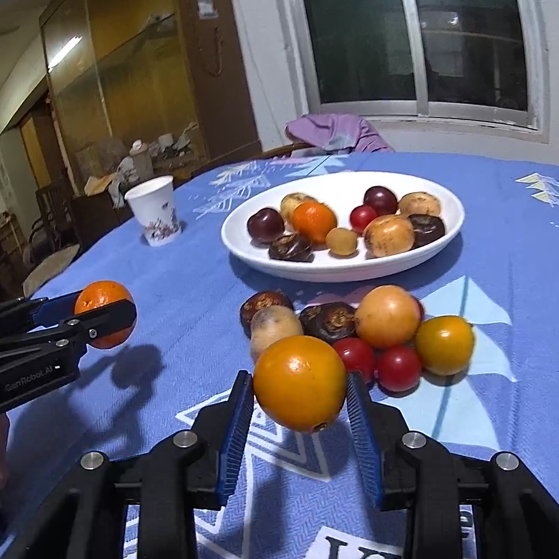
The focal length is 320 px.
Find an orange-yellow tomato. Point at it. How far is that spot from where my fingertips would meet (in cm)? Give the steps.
Where the fingertips would meet: pixel (303, 387), depth ≈ 12.9 cm
Orange-yellow tomato: pixel (299, 384), depth ≈ 11.3 cm
Ahead = object depth - fingertip depth = 11.3 - 12.9 = -1.6 cm
Right of the fingertips ≈ -0.2 cm
Down from the fingertips ≈ -0.6 cm
Total distance = √(ahead² + right² + down²) = √((-1.6)² + (-0.2)² + (-0.6)²) = 1.7 cm
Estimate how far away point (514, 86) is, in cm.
94.1
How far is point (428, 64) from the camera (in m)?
1.06
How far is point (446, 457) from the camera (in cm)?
6.6
